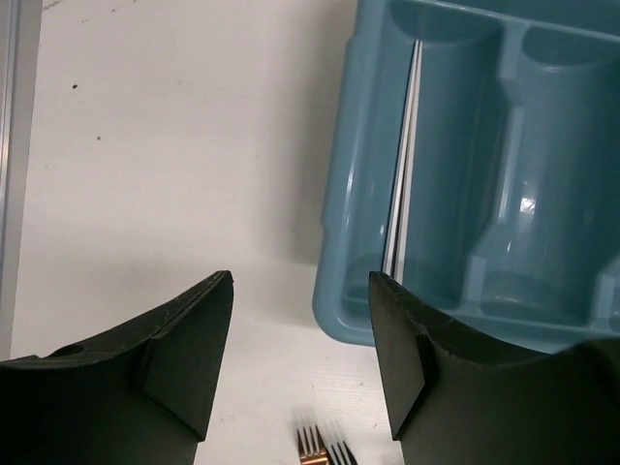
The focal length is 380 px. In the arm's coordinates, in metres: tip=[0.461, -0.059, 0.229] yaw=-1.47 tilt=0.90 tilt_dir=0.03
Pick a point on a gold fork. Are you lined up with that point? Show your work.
Gold fork: at (313, 450)
Spot straight below the gripper: (288, 257)
Offset right in the image: about 0.022 m
Offset up in the image: about -0.190 m
Image right, in the arm's axes = (cos(yaw), sin(yaw)) = (cos(-1.47), sin(-1.47)) = (0.101, -0.995)
Image up, in the arm's axes = (-sin(yaw), cos(yaw)) = (0.995, 0.101)
Move = offset right * image right + offset up * image up = 0.022 * (0.101, -0.995) + (-0.190) * (0.995, 0.101) = (-0.187, -0.041) m
New position = tip + move = (0.461, -0.059) + (-0.187, -0.041) = (0.274, -0.100) m
Distance to move = sqrt((-0.187)^2 + (-0.041)^2) = 0.191 m
Lined up (within 0.02 m)? 0.191 >= 0.02, so no
